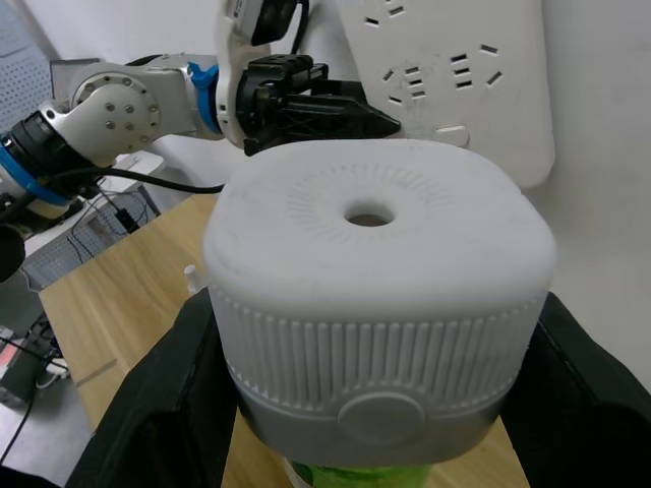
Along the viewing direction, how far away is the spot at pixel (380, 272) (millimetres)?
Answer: 56
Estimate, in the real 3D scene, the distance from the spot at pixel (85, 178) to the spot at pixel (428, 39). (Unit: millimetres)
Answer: 236
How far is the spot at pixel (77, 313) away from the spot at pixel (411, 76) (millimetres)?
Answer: 481
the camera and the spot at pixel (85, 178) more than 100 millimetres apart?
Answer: yes
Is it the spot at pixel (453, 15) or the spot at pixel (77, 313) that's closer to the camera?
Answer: spot at pixel (453, 15)
